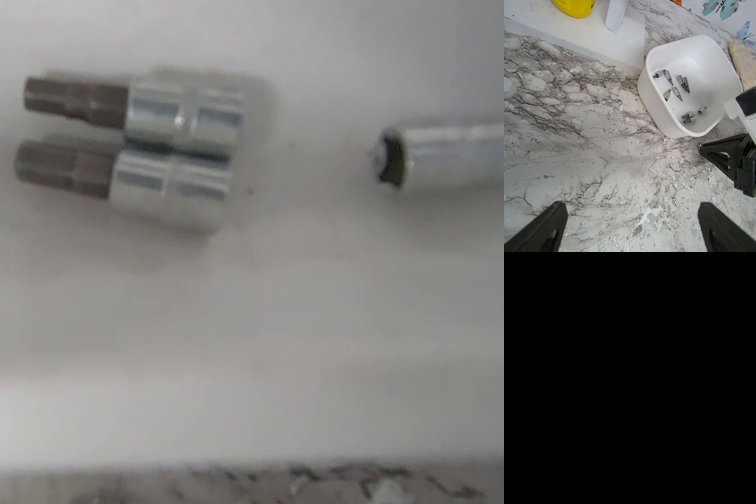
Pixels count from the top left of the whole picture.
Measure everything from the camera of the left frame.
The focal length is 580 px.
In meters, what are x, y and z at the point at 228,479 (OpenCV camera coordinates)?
(-0.004, 0.036, 0.100)

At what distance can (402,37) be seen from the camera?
0.10 m

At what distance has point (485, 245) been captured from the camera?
0.11m

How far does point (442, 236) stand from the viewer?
0.10 metres

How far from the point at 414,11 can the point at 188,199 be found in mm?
46

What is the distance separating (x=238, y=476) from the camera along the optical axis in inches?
3.94

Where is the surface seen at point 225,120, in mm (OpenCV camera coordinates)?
(-5, -19, 92)

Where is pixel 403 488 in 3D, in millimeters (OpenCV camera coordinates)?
(23, 37, 107)

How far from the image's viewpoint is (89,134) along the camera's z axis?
3.58 inches

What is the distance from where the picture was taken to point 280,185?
0.10 metres

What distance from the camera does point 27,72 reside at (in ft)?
0.29

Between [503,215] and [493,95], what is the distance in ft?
0.06

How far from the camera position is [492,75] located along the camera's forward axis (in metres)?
0.11

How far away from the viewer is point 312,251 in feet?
0.33

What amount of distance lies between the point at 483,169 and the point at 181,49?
0.05m
